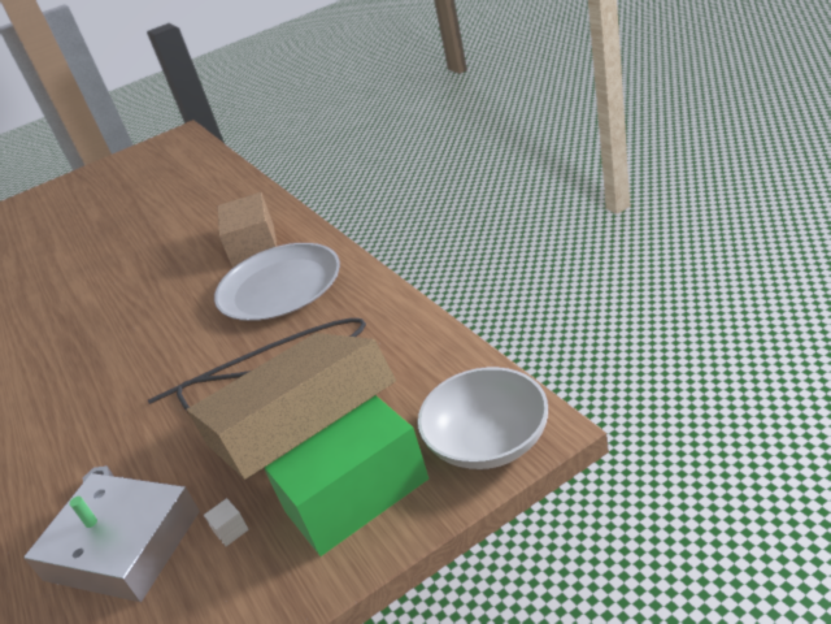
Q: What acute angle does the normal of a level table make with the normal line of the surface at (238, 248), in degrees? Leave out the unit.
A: 90
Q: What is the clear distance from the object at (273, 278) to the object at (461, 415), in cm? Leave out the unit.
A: 26.4
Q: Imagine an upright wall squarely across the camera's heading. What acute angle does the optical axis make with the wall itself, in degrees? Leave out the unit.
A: 54
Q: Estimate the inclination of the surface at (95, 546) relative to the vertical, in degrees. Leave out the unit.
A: 90
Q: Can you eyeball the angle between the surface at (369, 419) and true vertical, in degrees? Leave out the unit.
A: 90
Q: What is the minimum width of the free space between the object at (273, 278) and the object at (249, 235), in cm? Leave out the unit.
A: 0.6
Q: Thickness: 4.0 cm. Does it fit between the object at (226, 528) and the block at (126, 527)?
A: no
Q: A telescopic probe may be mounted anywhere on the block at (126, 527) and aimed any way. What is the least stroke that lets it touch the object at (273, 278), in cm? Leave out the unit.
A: 26.4
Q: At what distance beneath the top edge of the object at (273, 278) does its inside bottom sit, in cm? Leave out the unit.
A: 1.2
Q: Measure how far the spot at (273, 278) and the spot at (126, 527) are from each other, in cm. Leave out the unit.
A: 42.2
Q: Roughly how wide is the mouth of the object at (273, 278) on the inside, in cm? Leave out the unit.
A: 16.0
